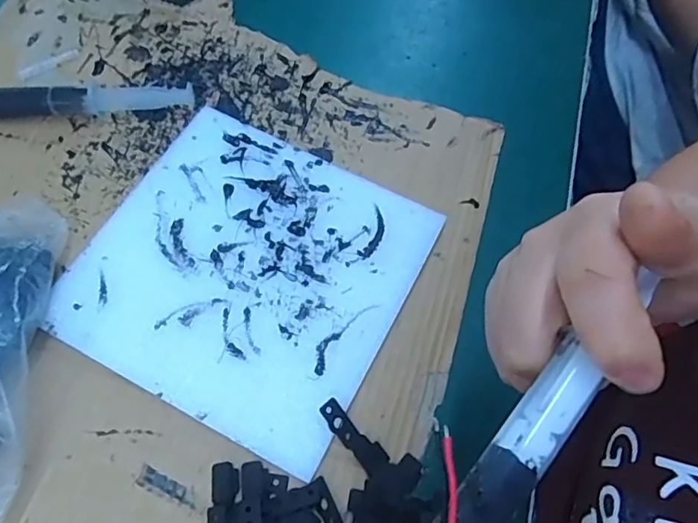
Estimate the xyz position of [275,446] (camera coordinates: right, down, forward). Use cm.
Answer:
(-4.2, 10.6, 31.6)

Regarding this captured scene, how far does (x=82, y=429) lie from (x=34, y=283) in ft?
0.301

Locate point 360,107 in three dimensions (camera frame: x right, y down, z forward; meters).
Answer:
(0.009, -0.122, 0.440)

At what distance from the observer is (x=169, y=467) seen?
31.5cm

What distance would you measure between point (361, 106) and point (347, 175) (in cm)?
7.4

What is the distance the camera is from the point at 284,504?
0.306 m

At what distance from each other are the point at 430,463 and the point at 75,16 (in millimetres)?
449

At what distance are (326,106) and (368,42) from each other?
8.1cm

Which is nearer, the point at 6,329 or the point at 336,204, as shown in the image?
the point at 6,329

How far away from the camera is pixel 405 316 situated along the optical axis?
363 mm

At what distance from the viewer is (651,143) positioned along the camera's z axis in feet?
2.171

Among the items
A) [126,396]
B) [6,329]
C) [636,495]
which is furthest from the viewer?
[126,396]

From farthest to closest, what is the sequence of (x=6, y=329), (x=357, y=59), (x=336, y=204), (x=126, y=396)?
(x=357, y=59) > (x=336, y=204) > (x=126, y=396) > (x=6, y=329)

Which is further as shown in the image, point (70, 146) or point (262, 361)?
point (70, 146)

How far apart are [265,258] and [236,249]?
2.1cm

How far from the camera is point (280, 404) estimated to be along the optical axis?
326 millimetres

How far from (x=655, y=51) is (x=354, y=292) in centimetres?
50.2

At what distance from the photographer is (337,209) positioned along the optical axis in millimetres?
387

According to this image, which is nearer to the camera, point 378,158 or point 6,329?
point 6,329

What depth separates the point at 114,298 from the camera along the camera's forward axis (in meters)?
0.345

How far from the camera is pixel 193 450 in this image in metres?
0.319

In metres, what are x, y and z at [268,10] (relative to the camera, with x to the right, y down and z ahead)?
(-0.070, -0.218, 0.475)

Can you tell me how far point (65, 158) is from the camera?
397mm
